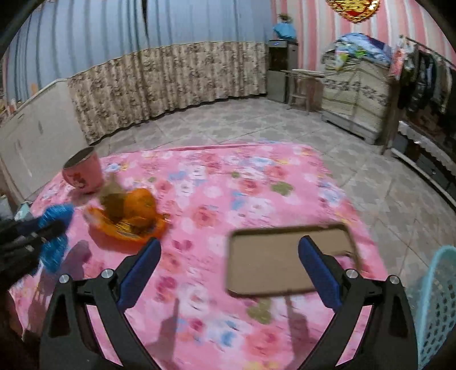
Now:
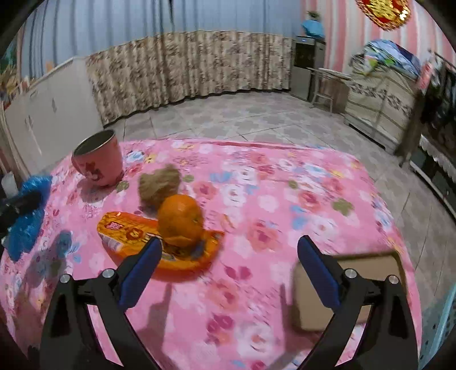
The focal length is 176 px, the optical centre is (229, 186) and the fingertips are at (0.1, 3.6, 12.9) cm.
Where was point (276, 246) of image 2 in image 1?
[215, 223]
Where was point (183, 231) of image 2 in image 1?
[139, 213]
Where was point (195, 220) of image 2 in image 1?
[148, 205]
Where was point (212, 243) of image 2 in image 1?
[161, 222]
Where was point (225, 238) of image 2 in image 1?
[174, 220]
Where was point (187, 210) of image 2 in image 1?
[142, 197]
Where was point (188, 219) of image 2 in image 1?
[142, 204]
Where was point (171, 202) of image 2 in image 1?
[133, 194]
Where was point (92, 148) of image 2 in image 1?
[77, 161]
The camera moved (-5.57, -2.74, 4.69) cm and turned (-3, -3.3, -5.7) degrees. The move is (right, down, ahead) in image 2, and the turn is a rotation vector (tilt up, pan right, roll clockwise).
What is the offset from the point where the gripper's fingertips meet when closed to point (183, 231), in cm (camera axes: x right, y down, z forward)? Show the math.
In image 1: (139, 213)
Lens distortion: noticeable, but triangulation still works here
Without the rotation = (139, 213) rotated by (3, 3.3, 5.7) degrees = (150, 195)
Parallax in y = 195 - 231 = -36 px
Pixels from centre = 195 - 186 = 9 px
Depth = (focal length × move down - pixels from centre × move ahead) / parallax = (176 × (-2.74) - 9 × 4.69) / (-36) = (-482.24 - 42.21) / (-36) = -524.45 / (-36) = 14.6 cm
Right of the camera ≈ -4.0 cm
Down from the camera ≈ 3.9 cm
Offset = (right, down, depth) - fingertips = (-4.0, 3.9, 14.6) - (0.1, 3.6, 12.9) = (-4.1, 0.3, 1.7) cm
Is that point where the fingertips would close? no
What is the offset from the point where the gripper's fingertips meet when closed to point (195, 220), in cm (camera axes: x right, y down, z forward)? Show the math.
In image 1: (148, 205)
Lens distortion: too large to triangulate
Depth by eye ≈ 15.1 cm
Right of the camera = (x - centre x) × depth / focal length = (195 - 229) × 15.1 / 176 = -2.9 cm
Down from the camera = (y - centre y) × depth / focal length = (220 - 186) × 15.1 / 176 = 2.9 cm
Offset = (right, down, depth) - fingertips = (-2.9, 2.9, 15.1) - (0.1, 3.6, 12.9) = (-3.0, -0.7, 2.2) cm
Is that point where the fingertips would close? no
